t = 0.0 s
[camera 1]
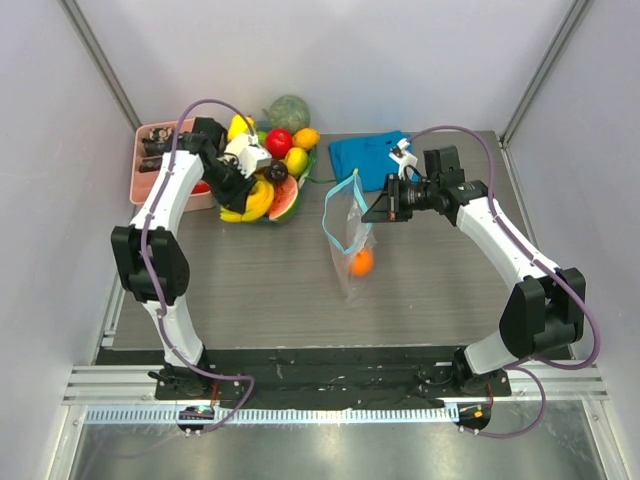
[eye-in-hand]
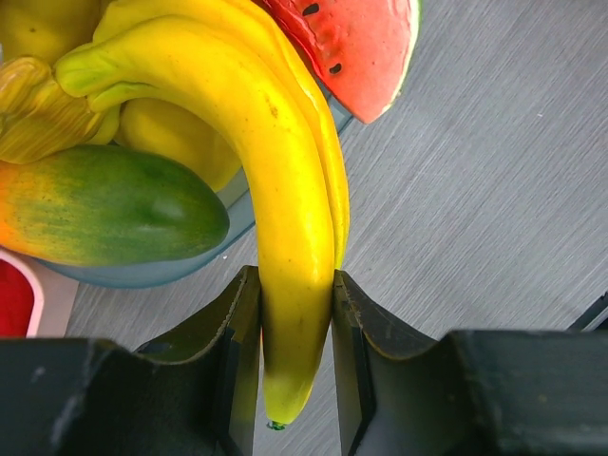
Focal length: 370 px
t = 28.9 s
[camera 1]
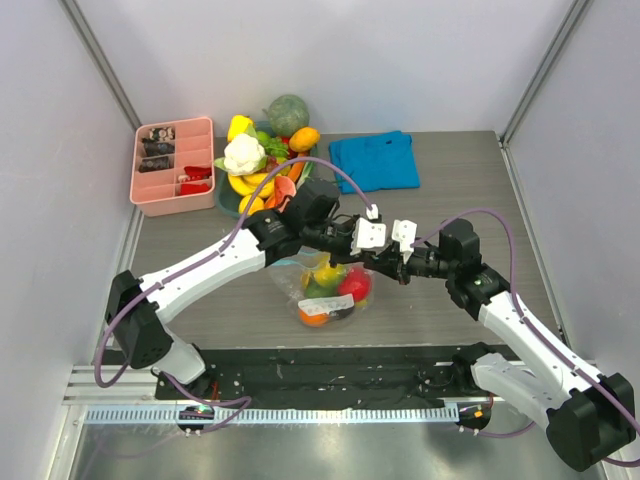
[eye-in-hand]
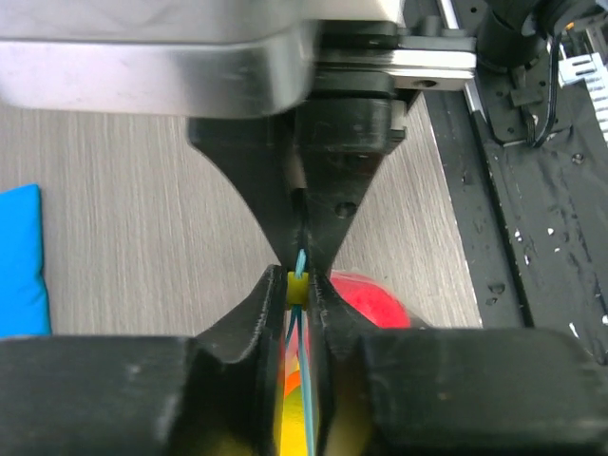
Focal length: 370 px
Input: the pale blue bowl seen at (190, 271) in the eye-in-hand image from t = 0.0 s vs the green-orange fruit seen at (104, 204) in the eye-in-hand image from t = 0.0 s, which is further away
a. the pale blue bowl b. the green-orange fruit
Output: a. the pale blue bowl
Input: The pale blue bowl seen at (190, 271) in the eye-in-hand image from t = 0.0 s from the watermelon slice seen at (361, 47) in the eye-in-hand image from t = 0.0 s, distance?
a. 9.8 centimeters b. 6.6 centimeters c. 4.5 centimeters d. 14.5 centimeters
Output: d. 14.5 centimeters
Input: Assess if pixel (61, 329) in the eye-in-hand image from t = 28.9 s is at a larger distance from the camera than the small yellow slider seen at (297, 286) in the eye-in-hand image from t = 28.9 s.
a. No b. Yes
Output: b. Yes
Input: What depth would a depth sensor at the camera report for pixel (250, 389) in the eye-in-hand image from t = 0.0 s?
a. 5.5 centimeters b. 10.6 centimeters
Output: b. 10.6 centimeters
